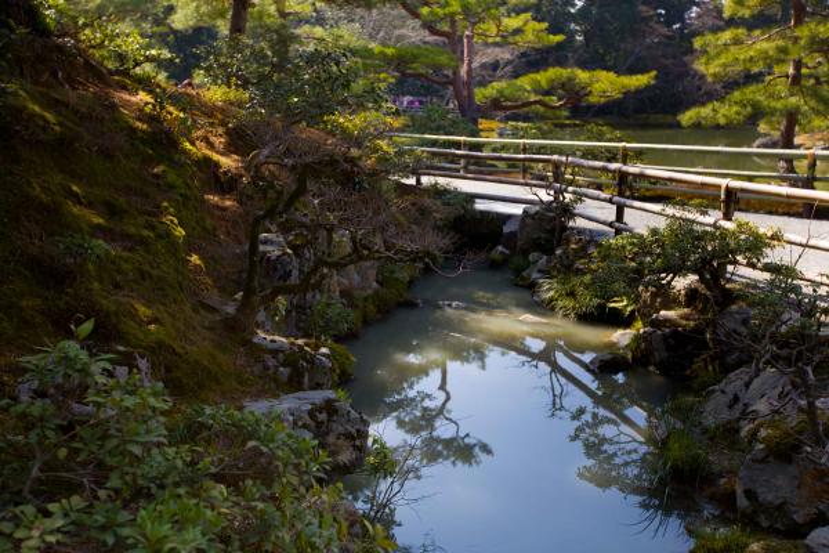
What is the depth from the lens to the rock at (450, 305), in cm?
977.3
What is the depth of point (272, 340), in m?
5.934
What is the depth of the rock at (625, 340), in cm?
798.2
